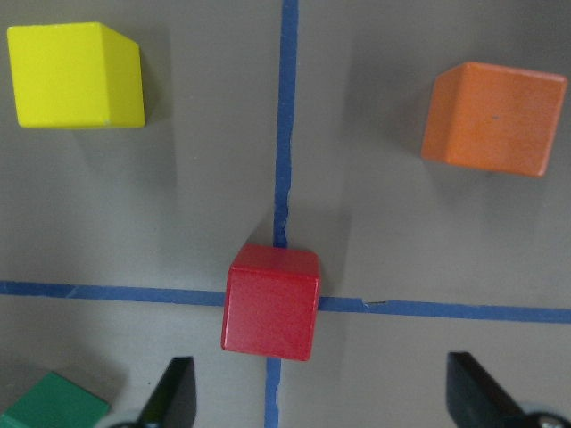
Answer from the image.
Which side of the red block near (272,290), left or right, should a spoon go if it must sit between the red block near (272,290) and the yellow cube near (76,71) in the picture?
Left.

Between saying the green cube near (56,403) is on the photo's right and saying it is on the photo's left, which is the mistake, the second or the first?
The first.

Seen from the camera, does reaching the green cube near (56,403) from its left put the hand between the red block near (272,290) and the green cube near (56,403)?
No.

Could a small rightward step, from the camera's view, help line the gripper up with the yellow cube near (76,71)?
No.

